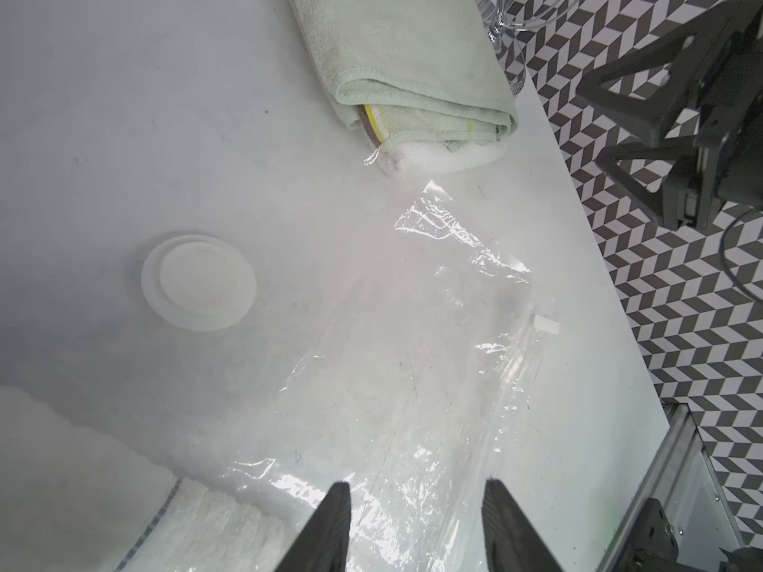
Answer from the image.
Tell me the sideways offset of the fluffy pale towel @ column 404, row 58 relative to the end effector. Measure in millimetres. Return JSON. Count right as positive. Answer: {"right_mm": 14}
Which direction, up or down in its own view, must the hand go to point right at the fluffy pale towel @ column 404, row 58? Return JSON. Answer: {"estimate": "up"}
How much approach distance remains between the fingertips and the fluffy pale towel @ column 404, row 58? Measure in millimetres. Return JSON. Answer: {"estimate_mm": 242}
